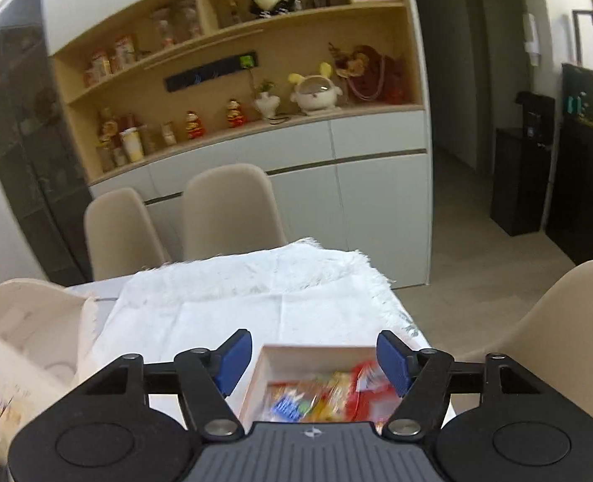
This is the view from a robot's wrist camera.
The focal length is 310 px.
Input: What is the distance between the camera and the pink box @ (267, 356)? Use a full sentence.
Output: From the viewpoint of this photo, the pink box @ (267, 356) is 1.4 ft away.
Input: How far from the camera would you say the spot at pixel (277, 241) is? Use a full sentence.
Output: Seen from the camera, the spot at pixel (277, 241) lies at a depth of 3.8 ft.
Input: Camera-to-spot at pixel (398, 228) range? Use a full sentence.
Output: The depth of the spot at pixel (398, 228) is 4.8 ft.
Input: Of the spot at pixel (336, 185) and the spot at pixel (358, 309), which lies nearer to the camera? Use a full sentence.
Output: Weighing the spot at pixel (336, 185) against the spot at pixel (358, 309) for camera distance, the nearer is the spot at pixel (358, 309).
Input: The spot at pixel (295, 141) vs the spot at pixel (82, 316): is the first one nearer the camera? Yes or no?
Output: No
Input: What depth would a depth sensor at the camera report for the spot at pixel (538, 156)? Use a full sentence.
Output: The spot at pixel (538, 156) sits 5.0 ft from the camera.
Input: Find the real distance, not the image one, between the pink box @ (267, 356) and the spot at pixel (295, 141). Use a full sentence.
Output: Taking depth into account, the pink box @ (267, 356) and the spot at pixel (295, 141) are 3.5 ft apart.
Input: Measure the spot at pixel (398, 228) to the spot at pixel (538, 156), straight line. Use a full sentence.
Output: Measured point to point, the spot at pixel (398, 228) and the spot at pixel (538, 156) are 3.9 ft apart.
